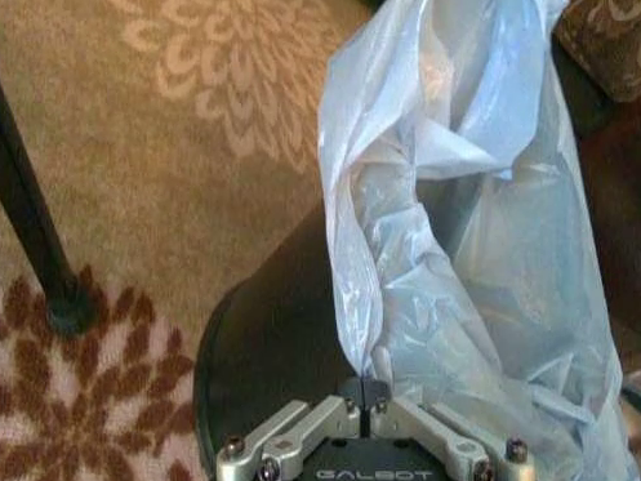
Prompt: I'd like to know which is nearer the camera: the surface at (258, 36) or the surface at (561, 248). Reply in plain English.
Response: The surface at (561, 248) is the nearer one.

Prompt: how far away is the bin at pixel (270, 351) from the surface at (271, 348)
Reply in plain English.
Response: That's roughly 0.2 cm.

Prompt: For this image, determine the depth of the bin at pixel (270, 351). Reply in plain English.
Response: 33.1 cm or so.

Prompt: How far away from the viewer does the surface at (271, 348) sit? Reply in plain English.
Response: The depth is 33.0 cm.

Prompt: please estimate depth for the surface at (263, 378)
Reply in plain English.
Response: Somewhere near 33.1 cm.

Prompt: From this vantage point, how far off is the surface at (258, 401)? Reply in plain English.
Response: Its depth is about 33.1 cm.

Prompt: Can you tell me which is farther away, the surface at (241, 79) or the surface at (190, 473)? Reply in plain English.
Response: The surface at (241, 79) sits farther back.

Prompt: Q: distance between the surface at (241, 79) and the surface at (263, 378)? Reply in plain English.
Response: Best guess: 36.9 cm.

